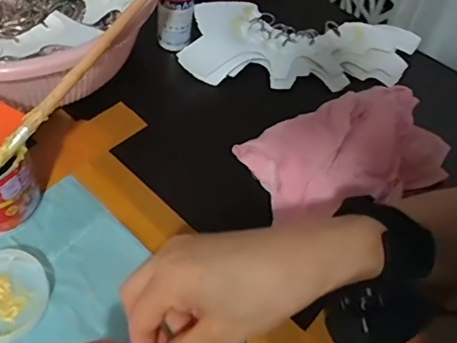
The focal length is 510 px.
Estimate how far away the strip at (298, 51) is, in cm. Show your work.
Endpoints: (176, 54), (405, 70)
Physical size ≈ 25.2 cm
Size in pixels = √((405 - 176)² + (70 - 54)²) = 230 px
Depth = focal length · physical size / size in pixels = 510 · 25.2 / 230 = 55.9 cm
